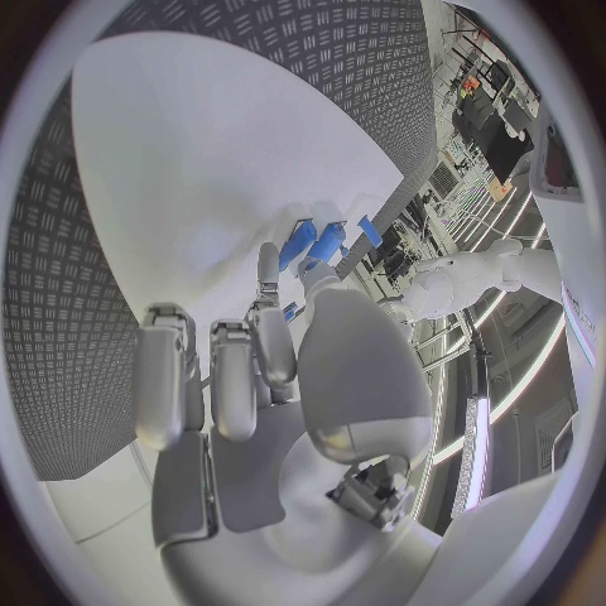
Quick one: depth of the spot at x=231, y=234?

10.1 cm

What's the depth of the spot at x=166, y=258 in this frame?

7.5 cm

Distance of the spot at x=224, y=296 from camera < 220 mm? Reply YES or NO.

YES

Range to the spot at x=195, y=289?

11.1 cm

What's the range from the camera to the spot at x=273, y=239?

13.7 cm

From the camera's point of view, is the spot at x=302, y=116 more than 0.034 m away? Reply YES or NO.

YES

